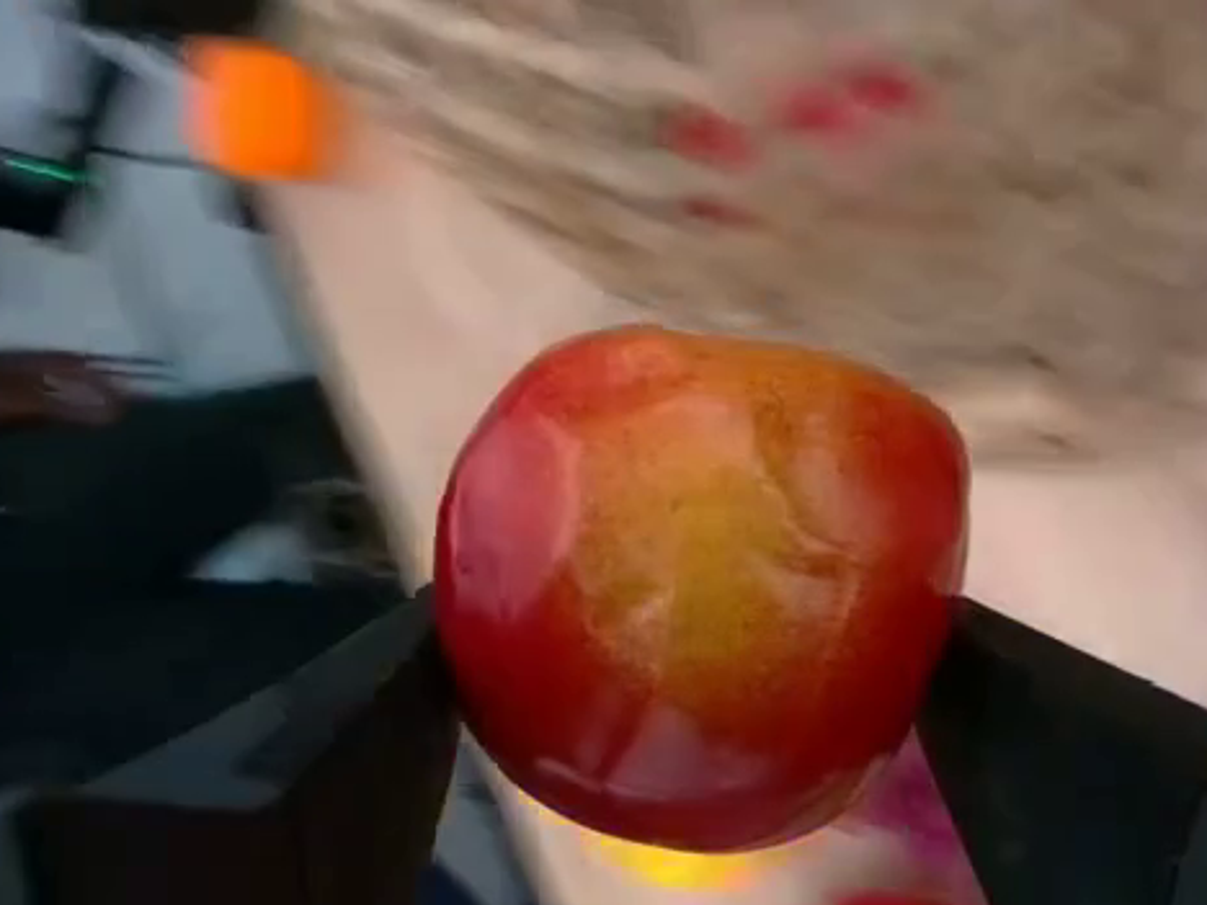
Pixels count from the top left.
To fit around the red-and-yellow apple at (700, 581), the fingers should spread 54 millimeters.
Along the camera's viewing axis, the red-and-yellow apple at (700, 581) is 79 millimeters out.
